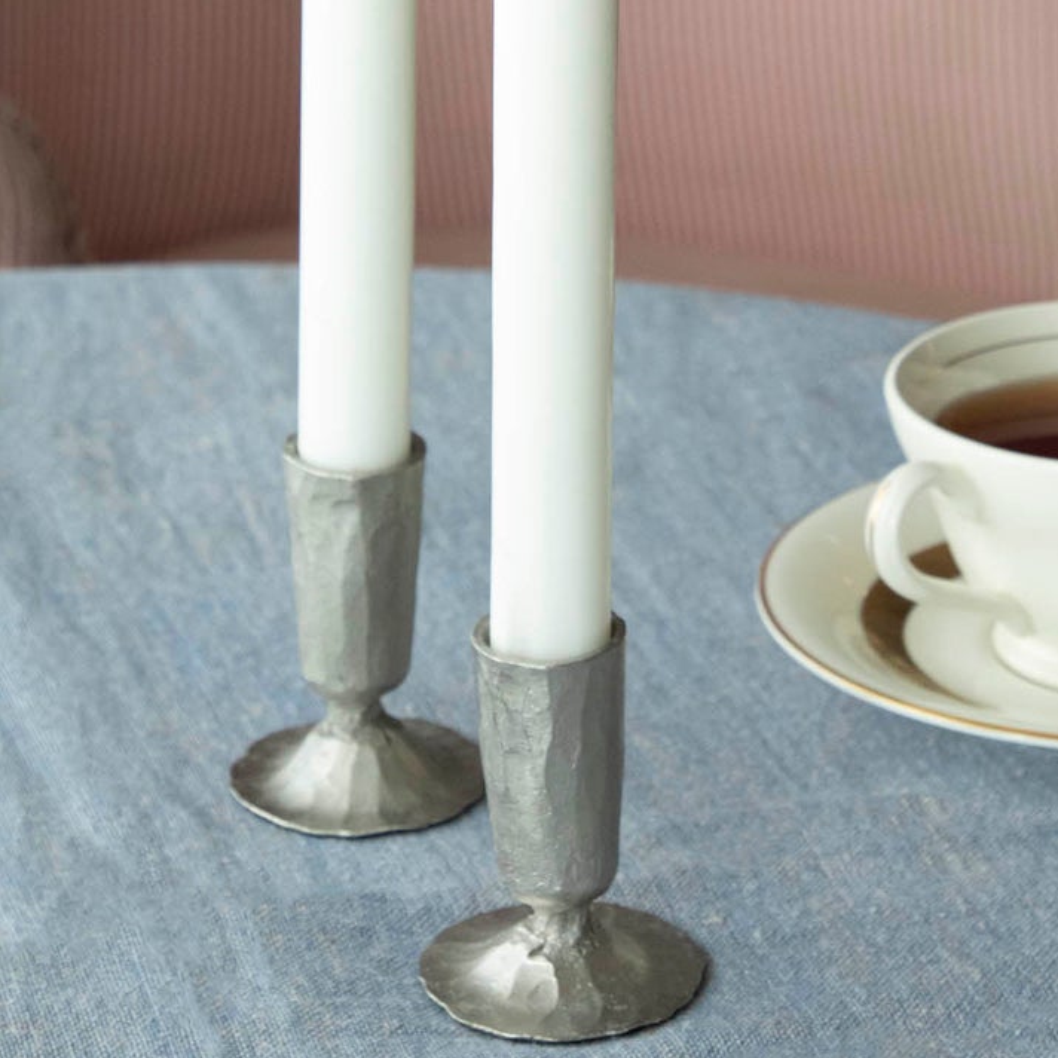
length estimate for the metal taper candle holder at (556,868) (cm): 7.2
true distance the lit candle at (559,20) to the metal taper candle holder at (556,868) (cm): 17.3
